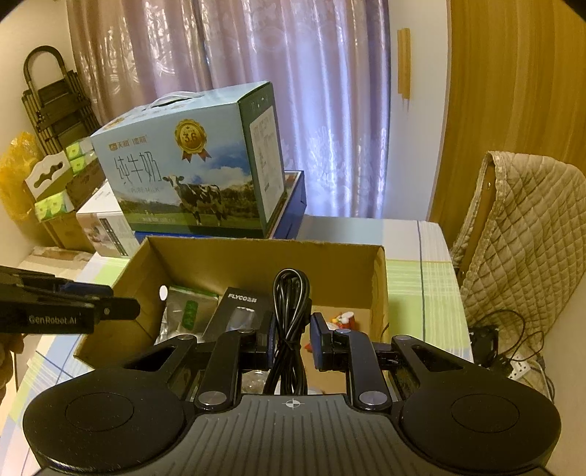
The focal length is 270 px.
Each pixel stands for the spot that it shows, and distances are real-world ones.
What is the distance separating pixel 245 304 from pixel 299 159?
1.134 metres

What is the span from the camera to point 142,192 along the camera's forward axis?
376 millimetres

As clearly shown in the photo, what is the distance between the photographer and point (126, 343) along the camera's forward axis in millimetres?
317

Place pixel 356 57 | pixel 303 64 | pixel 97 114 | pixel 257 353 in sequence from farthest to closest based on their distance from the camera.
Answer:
pixel 97 114 > pixel 303 64 > pixel 356 57 > pixel 257 353

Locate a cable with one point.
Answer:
(289, 322)

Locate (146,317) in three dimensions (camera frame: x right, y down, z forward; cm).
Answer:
(-22.3, 9.6, 36.4)

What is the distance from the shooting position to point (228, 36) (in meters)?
0.962

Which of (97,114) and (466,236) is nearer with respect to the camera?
(466,236)

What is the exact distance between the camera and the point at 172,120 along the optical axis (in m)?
0.281

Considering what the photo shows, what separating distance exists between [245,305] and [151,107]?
32.7 centimetres

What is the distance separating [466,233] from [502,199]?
0.127 metres

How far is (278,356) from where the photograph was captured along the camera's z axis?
0.385ft

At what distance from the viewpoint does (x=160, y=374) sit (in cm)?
6.2

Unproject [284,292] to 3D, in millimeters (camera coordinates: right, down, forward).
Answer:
(-5, 20, 138)

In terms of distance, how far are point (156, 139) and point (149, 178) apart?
70mm

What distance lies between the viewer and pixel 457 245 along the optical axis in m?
0.513

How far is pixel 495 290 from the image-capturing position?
48.4 cm

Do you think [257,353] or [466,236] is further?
[466,236]
